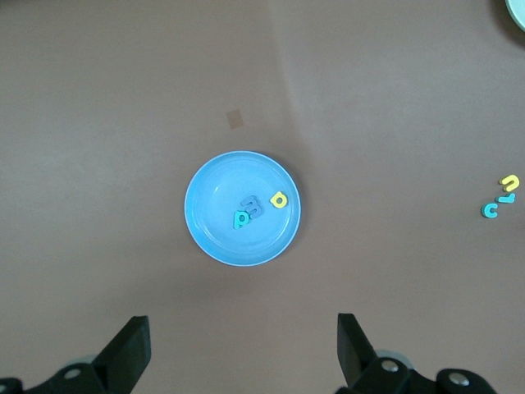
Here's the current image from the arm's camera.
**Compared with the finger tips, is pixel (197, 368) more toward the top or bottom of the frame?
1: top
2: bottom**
2: bottom

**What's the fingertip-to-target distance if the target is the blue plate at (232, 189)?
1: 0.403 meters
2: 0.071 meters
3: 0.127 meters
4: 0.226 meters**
1: 0.403 meters

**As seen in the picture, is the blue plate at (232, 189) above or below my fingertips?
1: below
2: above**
2: above

